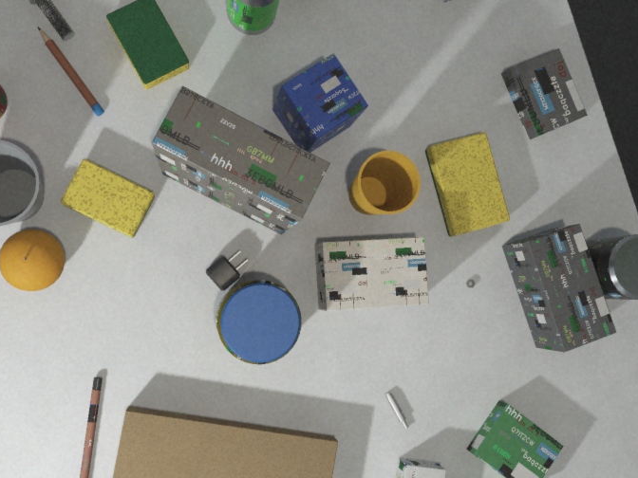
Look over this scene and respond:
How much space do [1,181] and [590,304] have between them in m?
0.68

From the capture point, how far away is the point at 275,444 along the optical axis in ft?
2.89

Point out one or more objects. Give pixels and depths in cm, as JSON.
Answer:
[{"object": "box", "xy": [543, 94], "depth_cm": 96.3}, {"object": "pencil", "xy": [72, 74], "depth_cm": 90.1}, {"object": "sponge", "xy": [467, 184], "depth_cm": 94.1}]

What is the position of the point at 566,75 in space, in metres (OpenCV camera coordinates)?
(0.306, -0.202, 0.969)

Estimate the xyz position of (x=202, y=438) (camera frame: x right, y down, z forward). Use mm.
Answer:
(-127, 219, 869)

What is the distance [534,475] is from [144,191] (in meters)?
0.56

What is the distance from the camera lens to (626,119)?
5.607 ft

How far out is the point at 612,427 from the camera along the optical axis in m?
0.98

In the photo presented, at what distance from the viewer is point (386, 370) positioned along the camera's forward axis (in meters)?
0.94

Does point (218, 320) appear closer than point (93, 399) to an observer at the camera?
Yes

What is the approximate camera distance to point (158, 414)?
34.07 inches

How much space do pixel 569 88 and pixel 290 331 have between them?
46.6cm

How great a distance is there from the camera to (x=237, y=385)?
914mm

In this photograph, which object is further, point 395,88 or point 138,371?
point 395,88

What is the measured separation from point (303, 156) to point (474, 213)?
0.29 meters

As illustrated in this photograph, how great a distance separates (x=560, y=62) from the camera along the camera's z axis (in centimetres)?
96.9

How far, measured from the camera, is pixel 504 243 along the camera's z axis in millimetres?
971
